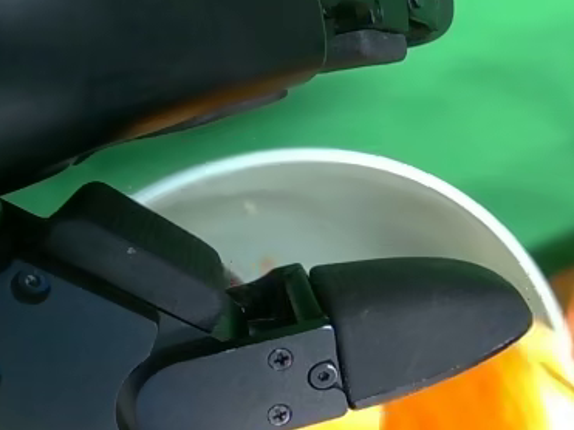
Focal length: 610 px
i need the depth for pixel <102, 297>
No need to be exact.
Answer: about 4 inches
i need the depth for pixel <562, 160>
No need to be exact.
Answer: about 12 inches
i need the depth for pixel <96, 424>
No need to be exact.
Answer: about 4 inches
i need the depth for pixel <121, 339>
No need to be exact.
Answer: about 4 inches
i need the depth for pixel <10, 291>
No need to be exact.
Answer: about 4 inches
